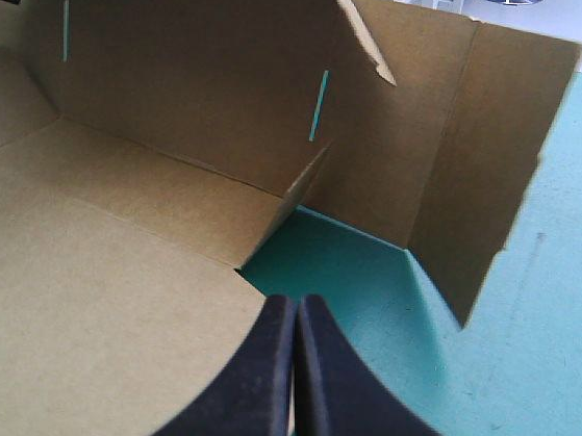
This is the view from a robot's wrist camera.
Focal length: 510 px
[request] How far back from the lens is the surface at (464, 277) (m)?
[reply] 0.331m.
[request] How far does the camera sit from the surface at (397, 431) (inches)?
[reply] Depth: 2.8in.
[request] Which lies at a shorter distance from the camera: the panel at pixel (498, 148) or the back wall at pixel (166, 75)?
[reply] The panel, I think.
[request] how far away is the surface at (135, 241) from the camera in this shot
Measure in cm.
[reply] Maybe 40.4cm.
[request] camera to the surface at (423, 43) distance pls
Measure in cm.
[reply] 31.9cm or so.
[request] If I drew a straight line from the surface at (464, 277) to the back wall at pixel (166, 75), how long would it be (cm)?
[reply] Somewhere around 28.9cm.
